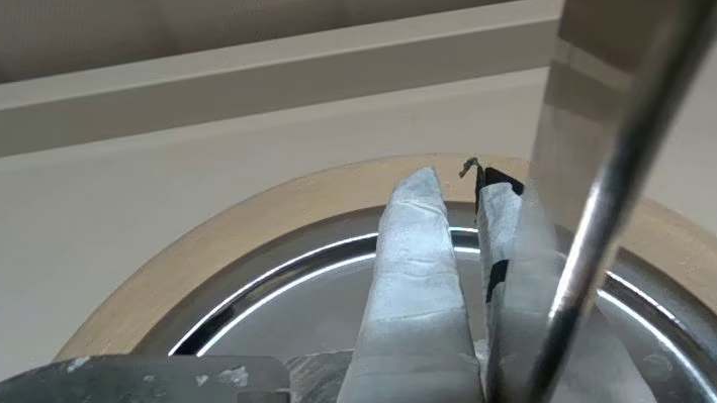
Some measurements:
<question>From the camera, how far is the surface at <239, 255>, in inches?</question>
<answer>9.6</answer>
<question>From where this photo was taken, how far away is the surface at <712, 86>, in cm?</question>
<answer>27.1</answer>
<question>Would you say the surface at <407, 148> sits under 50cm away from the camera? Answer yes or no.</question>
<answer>Yes.</answer>
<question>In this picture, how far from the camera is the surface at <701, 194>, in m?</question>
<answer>0.244</answer>
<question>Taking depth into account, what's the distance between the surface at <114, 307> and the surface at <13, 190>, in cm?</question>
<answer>8.0</answer>
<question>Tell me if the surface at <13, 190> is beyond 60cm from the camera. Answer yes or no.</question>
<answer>No.</answer>
